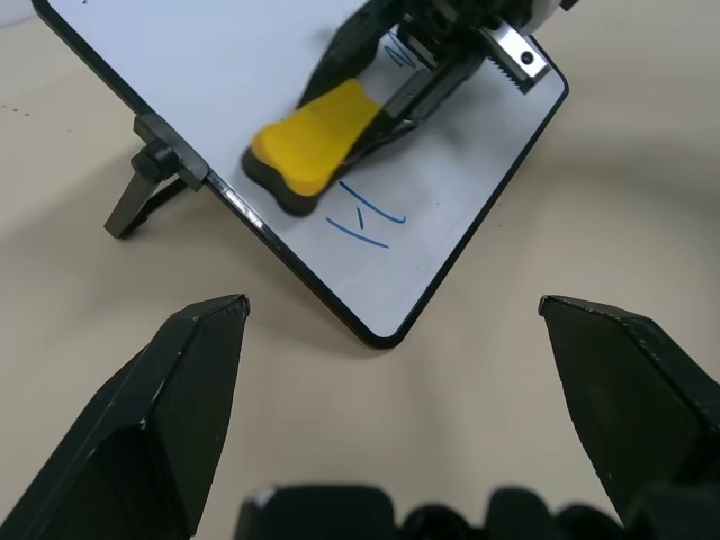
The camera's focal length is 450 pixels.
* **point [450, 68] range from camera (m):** 0.193
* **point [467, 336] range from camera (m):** 0.196
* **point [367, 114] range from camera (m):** 0.195
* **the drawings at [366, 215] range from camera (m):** 0.203
